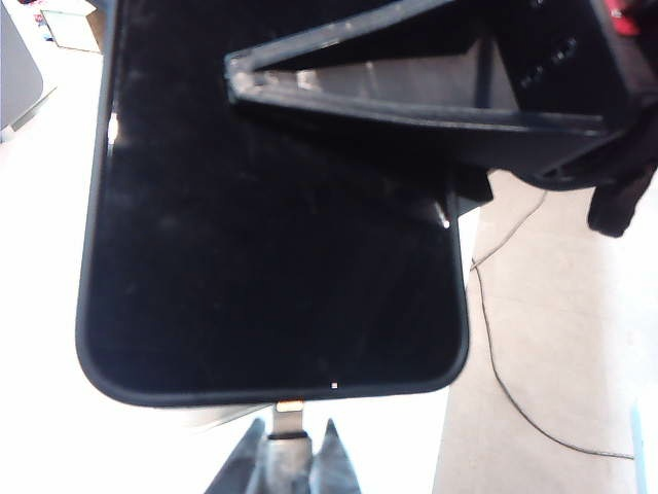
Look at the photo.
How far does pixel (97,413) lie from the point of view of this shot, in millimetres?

about 437 millimetres

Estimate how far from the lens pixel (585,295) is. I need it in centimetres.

about 141.0 centimetres

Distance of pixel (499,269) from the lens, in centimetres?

about 148.3 centimetres

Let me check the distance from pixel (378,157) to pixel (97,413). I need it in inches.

about 17.1 inches

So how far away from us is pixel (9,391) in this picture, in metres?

about 0.452 metres

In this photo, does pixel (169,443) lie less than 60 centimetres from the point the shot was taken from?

yes

